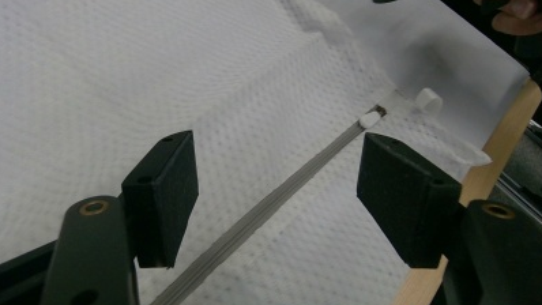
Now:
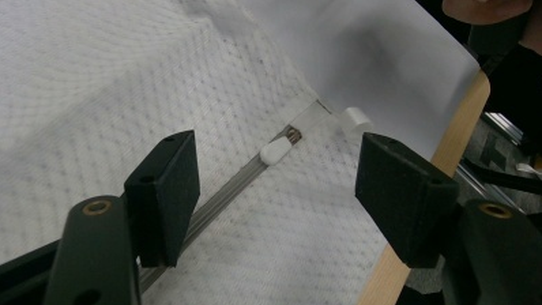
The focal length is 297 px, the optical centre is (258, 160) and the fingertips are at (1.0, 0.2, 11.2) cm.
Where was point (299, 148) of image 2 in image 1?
[385, 120]
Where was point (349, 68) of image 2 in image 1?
[418, 70]
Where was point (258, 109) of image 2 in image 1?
[355, 93]
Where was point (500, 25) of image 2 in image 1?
[538, 35]
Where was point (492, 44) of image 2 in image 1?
[535, 49]
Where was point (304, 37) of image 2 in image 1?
[384, 47]
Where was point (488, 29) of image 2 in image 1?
[529, 38]
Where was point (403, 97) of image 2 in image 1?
[462, 94]
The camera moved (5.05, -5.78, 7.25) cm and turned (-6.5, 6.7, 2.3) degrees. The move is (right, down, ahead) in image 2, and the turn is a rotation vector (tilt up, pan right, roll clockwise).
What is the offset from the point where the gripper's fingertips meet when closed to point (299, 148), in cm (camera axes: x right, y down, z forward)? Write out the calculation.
Same point in image 1: (385, 120)
Lens distortion: small
Without the rotation = (385, 120) rotated by (6.5, -6.7, -2.3) degrees = (346, 83)
Parallax in y = 83 - 148 = -65 px
Pixels from centre = 83 - 160 = -77 px
Depth = (focal length * move down - pixels from centre * move ahead) / parallax = (297 * (-5.78) - (-77) * 7.25) / (-65) = (-1716.66 - (-558.25)) / (-65) = -1158.41 / (-65) = 17.8 cm
Right of the camera = (x - centre x) * depth / focal length = (299 - 258) * 17.8 / 297 = 2.5 cm
Down from the camera = (y - centre y) * depth / focal length = (148 - 160) * 17.8 / 297 = -0.7 cm
From the fingertips = (right, down, depth) - fingertips = (2.5, -0.7, 17.8) - (1.0, 0.2, 11.2) = (1.5, -0.9, 6.6) cm
Between the fingers? no
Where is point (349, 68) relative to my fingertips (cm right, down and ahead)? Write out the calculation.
Same point in image 1: (418, 70)
Lens distortion: small
Without the rotation = (418, 70) rotated by (6.5, -6.7, -2.3) degrees = (377, 32)
Parallax in y = 32 - 68 = -36 px
Pixels from centre = 32 - 160 = -128 px
Depth = (focal length * move down - pixels from centre * move ahead) / parallax = (297 * (-5.78) - (-128) * 7.25) / (-36) = (-1716.66 - (-928)) / (-36) = -788.66 / (-36) = 21.9 cm
Right of the camera = (x - centre x) * depth / focal length = (349 - 258) * 21.9 / 297 = 6.7 cm
Down from the camera = (y - centre y) * depth / focal length = (68 - 160) * 21.9 / 297 = -6.8 cm
From the fingertips = (right, down, depth) - fingertips = (6.7, -6.8, 21.9) - (1.0, 0.2, 11.2) = (5.7, -7.0, 10.7) cm
Between the fingers? no
